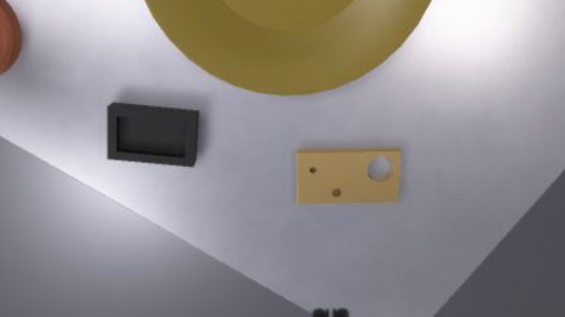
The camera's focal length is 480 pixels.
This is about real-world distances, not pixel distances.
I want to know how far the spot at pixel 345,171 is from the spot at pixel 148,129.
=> approx. 19.6 cm
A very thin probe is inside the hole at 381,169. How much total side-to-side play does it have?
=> approx. 2.8 cm
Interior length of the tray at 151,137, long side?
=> approx. 6.5 cm
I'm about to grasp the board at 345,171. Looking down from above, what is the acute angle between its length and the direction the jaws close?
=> approx. 0 degrees
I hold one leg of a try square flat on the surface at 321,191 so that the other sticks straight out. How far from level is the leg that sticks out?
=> approx. 90 degrees
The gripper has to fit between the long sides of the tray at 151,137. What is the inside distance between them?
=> approx. 3.6 cm
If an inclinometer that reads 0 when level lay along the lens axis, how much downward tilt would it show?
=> approx. 69 degrees
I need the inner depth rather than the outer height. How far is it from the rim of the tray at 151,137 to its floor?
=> approx. 0.8 cm
